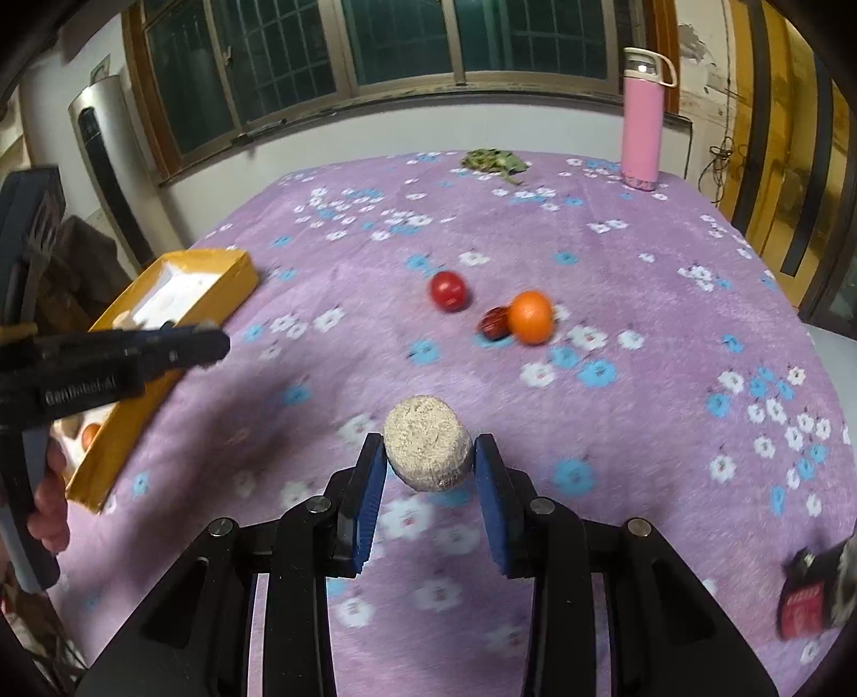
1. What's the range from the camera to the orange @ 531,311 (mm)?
That's 196 mm.
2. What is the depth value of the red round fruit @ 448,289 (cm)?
I'd say 22.9 cm.
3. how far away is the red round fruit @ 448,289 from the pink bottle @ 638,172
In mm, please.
approx 423 mm
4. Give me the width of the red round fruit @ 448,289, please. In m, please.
About 0.026 m, judging by the image.
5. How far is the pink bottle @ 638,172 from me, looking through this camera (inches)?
Its depth is about 14.8 in.
